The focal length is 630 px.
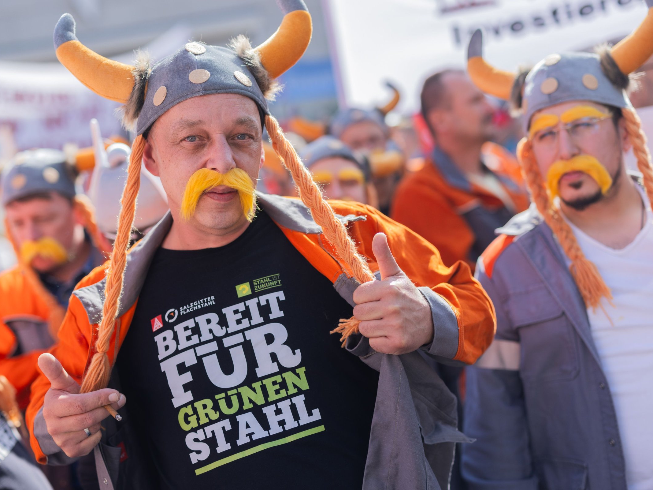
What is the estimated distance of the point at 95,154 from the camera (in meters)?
3.50

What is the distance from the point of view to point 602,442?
7.55 ft

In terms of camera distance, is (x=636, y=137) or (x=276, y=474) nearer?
(x=276, y=474)

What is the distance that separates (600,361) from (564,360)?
126 millimetres

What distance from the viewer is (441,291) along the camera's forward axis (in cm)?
192

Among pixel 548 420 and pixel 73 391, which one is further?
pixel 548 420

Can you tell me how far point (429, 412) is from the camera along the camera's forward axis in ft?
6.50

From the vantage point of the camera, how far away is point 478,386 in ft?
8.34

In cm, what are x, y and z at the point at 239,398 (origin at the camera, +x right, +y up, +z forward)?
(-27, -47, 194)

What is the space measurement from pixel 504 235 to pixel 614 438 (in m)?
0.89

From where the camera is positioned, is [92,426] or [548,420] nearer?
[92,426]

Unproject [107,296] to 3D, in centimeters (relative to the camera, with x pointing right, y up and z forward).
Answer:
(-66, -16, 192)

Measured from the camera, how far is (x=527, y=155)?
274 cm

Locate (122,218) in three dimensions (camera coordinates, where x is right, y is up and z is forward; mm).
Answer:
(-633, 84, 1957)

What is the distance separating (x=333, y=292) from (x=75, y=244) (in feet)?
6.98

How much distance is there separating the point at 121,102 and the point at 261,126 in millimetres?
483

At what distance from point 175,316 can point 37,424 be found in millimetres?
519

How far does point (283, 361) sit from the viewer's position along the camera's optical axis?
1961 mm

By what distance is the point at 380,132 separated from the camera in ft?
17.8

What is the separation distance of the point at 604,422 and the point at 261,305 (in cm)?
134

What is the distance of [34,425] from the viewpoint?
1950mm
